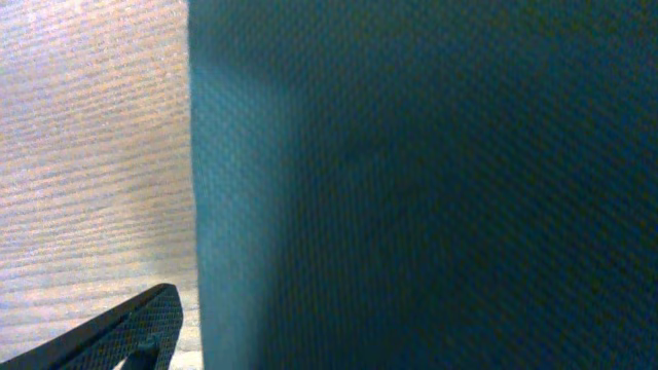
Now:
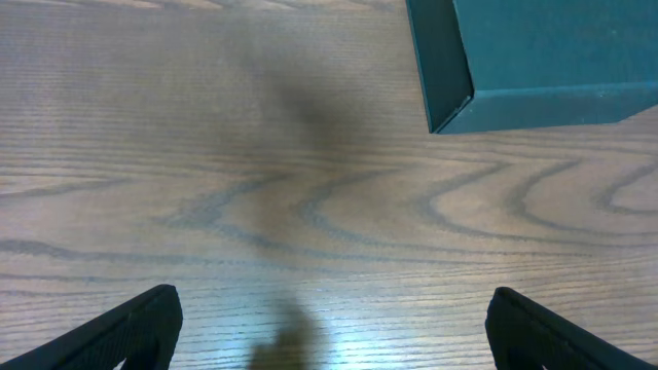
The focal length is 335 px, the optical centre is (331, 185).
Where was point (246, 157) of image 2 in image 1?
out of view
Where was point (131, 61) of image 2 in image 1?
out of view
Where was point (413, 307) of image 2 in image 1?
out of view
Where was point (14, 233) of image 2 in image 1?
out of view
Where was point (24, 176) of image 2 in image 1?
out of view
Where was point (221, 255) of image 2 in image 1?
out of view
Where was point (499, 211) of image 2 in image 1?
out of view
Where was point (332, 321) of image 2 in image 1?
out of view
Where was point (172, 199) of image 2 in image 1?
out of view
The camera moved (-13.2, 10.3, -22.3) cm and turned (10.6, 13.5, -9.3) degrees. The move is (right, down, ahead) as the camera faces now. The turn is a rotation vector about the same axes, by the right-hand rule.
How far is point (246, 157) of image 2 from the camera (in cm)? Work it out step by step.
In image 1: out of view, so can't triangulate
Depth by eye ~ 31.1 cm
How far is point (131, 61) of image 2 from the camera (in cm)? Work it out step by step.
In image 1: out of view, so can't triangulate
Depth by eye ~ 32.0 cm
